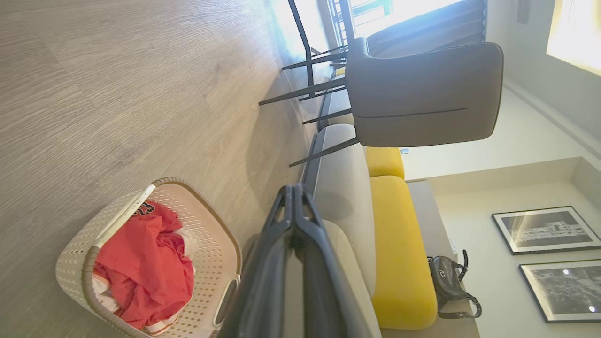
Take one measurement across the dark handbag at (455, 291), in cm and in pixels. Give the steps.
Physical size: about 40.7 cm
Edges: (449, 259), (461, 318)
Apparent size = sqrt((461 - 449)^2 + (318 - 259)^2) = 60 px
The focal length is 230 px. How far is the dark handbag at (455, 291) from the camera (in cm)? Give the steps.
Distance = focal length * physical size / apparent size = 230 * 40.7 / 60 = 156.0 cm
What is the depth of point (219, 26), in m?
0.896
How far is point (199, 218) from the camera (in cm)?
49.8
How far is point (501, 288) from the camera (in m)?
1.800
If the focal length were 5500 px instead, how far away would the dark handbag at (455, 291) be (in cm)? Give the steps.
Distance = focal length * physical size / apparent size = 5500 * 40.7 / 60 = 3730.8 cm
